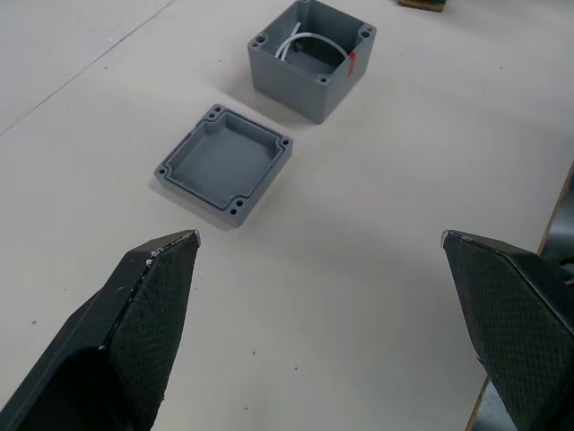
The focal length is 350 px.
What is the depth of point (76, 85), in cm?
31.5
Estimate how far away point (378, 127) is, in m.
0.29
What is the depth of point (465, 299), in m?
0.09
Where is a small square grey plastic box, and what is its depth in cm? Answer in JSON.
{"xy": [314, 78], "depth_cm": 25.9}
